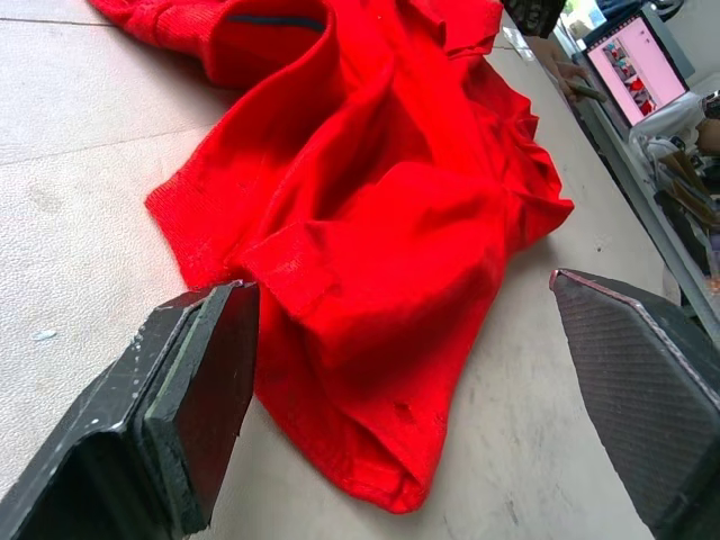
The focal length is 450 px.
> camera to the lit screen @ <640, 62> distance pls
110.2 centimetres
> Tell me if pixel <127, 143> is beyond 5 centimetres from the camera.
Yep
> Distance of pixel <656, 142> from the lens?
113.4 centimetres
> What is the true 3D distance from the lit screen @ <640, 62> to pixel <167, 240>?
134.4 centimetres
